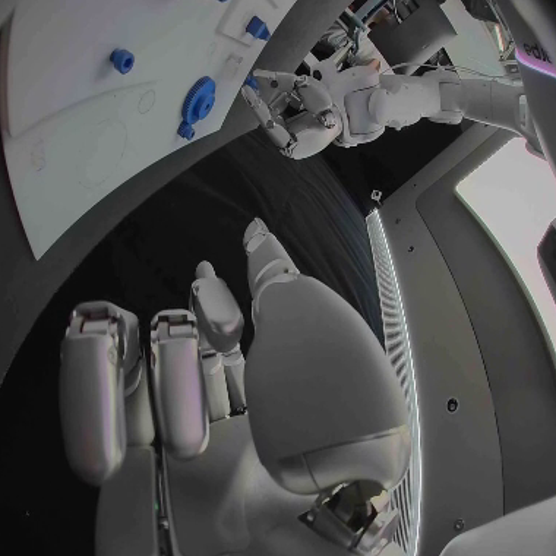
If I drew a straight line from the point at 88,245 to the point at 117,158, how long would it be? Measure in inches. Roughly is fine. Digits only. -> 5
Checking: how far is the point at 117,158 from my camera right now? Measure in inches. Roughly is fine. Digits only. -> 6
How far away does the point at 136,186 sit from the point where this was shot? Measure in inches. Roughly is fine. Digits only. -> 11
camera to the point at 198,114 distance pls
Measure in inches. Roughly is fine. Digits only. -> 10
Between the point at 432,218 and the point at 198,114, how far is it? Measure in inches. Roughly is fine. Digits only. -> 99
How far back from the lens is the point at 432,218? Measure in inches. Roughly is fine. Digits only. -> 73
